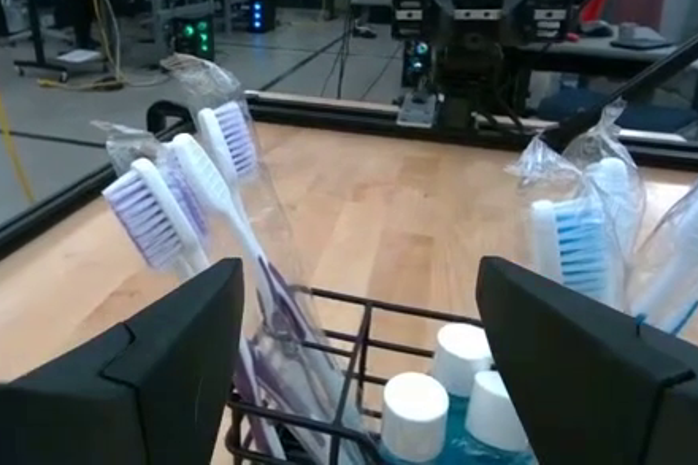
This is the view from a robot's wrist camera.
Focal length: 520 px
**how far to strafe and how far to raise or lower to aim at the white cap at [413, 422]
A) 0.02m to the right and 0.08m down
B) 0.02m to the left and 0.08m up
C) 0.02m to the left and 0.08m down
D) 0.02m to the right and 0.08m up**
A

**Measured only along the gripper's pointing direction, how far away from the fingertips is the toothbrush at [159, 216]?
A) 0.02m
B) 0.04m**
B

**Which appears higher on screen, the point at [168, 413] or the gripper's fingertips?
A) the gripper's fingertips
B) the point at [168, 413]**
A

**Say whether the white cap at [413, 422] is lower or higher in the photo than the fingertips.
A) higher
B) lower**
B

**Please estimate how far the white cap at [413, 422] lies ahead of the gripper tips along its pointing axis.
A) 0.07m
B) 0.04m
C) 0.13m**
B

